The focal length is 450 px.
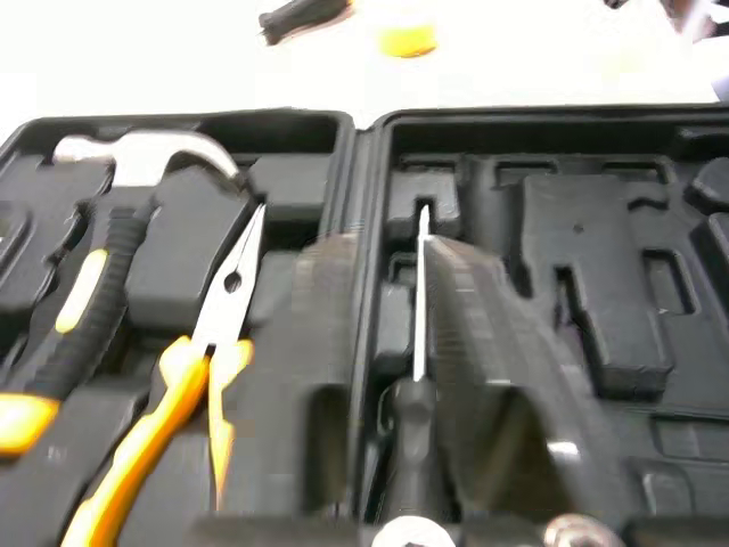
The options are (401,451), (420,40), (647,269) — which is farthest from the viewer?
(420,40)

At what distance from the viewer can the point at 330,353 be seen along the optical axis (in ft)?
0.208

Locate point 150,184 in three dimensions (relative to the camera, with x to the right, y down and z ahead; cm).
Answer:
(-9.5, -4.0, 19.8)

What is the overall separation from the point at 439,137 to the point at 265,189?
85 mm

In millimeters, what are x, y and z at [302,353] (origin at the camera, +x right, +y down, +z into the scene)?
(-9, 11, 63)

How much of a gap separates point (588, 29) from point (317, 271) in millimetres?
341

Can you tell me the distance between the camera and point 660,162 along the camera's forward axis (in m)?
0.203

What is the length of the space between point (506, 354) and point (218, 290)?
4.98 inches

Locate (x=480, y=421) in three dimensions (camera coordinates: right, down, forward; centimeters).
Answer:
(1.7, 2.1, 6.3)

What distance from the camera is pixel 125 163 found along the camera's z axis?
205 mm

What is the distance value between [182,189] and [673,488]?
204mm

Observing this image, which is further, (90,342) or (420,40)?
(420,40)

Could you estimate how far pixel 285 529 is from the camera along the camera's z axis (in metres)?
0.051

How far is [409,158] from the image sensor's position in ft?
0.716

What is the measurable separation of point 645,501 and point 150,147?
0.764ft

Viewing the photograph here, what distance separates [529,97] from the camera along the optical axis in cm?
27.2

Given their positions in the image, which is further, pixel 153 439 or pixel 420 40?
pixel 420 40

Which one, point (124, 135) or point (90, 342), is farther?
point (124, 135)

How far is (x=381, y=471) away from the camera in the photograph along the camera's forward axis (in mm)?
136

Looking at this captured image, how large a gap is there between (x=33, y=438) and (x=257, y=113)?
0.508 ft

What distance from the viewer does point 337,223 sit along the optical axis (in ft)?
0.565

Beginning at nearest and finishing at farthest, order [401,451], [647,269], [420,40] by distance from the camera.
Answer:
[401,451] < [647,269] < [420,40]

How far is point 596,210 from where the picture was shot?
176 millimetres
